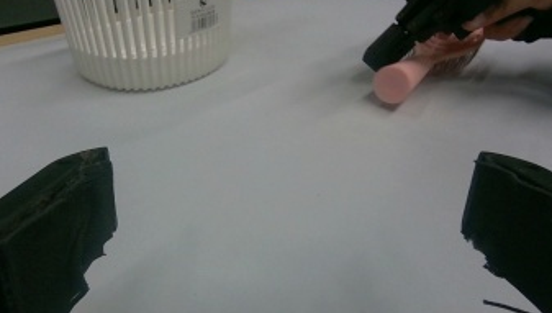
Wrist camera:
How far from the point at column 334, row 166 is the point at column 23, row 10?
a) 22.4 inches
b) 68.8 inches
c) 32.5 inches
d) 47.3 inches
b

Please report the distance between the lens and the point at column 316, row 123.
a) 21.0 inches
b) 11.0 inches
c) 5.7 inches
b

Need depth of the point at column 431, row 95 from the camera.
a) 13.1 inches
b) 21.9 inches
a

i need the depth for the point at column 334, row 166
a) 13.4 inches
b) 6.6 inches
c) 19.1 inches
d) 9.4 inches
d

In this image, which is closer: the point at column 290, row 194 or the point at column 23, row 10?
a) the point at column 290, row 194
b) the point at column 23, row 10
a

Quick one: the point at column 352, row 230 or the point at column 249, row 48, which is farther out from the camera?
a) the point at column 352, row 230
b) the point at column 249, row 48
b

How far is the point at column 249, row 48 to the point at column 431, row 95?
a) 2.6 inches
b) 4.4 inches
c) 7.6 inches
c

Distance from the point at column 290, row 194 to the point at column 352, row 230?
a) 0.8 inches
b) 1.6 inches
c) 3.3 inches
d) 6.7 inches
b

